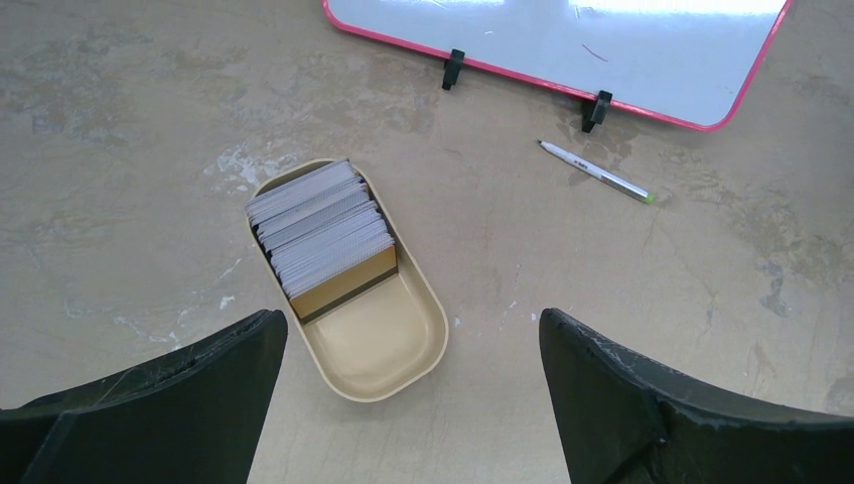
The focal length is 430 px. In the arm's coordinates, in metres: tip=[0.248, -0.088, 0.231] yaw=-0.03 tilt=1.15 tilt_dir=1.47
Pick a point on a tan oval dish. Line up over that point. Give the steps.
Tan oval dish: at (378, 340)
Where the gripper would land: (375, 357)
Gap right in the picture ≈ 0.002 m
Gap up in the picture ≈ 0.013 m
Picture right, in the arm's axes = (cos(yaw), sin(yaw)) = (cos(-0.03), sin(-0.03)) = (1.000, -0.030)
Picture up, in the arm's axes = (-sin(yaw), cos(yaw)) = (0.030, 1.000)
Move = gap right × picture right + gap up × picture up = 0.002 × (1.000, -0.030) + 0.013 × (0.030, 1.000) = (0.002, 0.013) m
Goal = tip + move = (0.248, -0.088) + (0.002, 0.013) = (0.250, -0.075) m
Distance to move = √(0.002² + 0.013²) = 0.013 m
Lined up already (within 0.02 m)? 0.013 < 0.02, so yes
